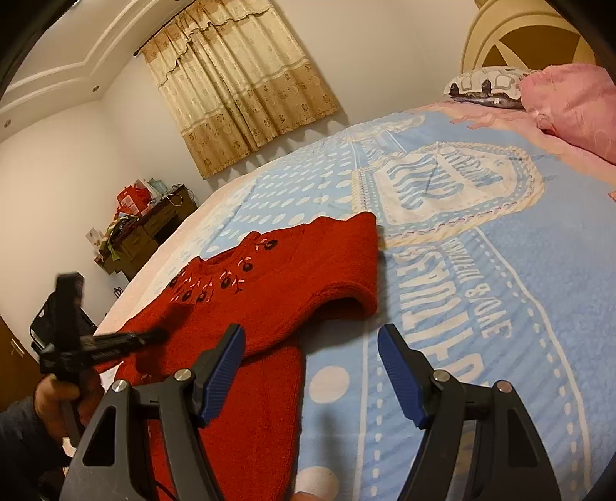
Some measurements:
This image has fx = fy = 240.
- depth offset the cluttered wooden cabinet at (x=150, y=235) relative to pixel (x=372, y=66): 35.4 cm
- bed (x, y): (x=501, y=293)
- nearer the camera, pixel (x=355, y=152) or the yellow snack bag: not in view
